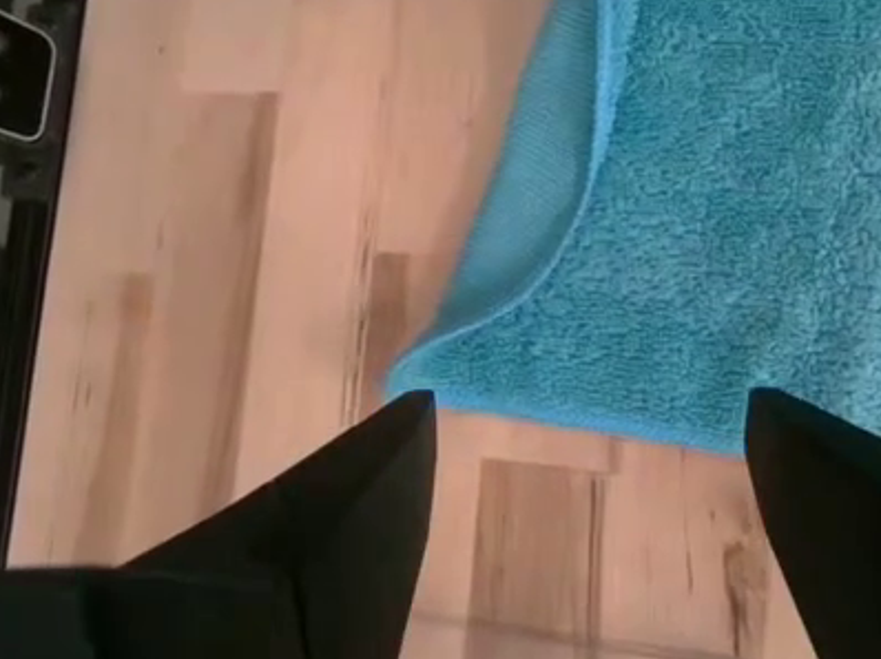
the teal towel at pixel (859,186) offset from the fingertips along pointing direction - 11 cm
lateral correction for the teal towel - 8 cm right
